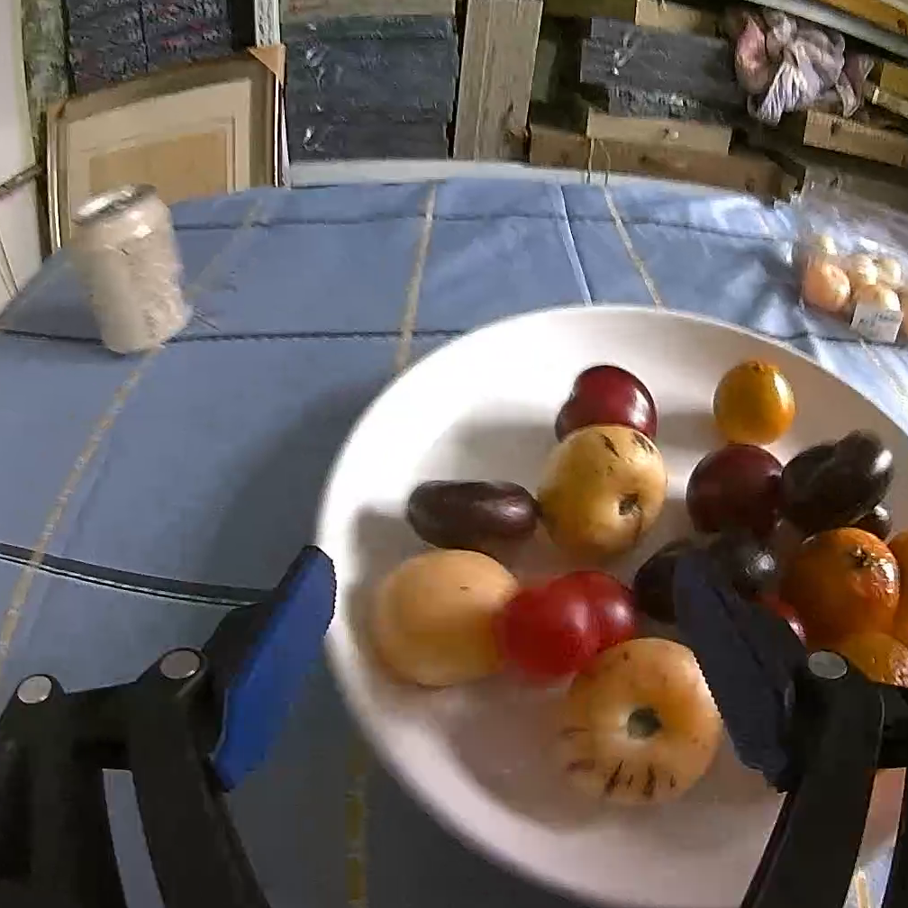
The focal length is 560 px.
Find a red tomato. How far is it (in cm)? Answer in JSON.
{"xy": [546, 630], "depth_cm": 13.8}
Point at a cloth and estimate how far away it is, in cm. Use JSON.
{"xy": [160, 487], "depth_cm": 21.0}
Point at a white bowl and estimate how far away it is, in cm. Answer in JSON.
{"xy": [476, 406], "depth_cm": 23.0}
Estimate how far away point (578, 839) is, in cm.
10.8
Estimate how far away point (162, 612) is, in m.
0.167
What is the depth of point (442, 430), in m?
0.218
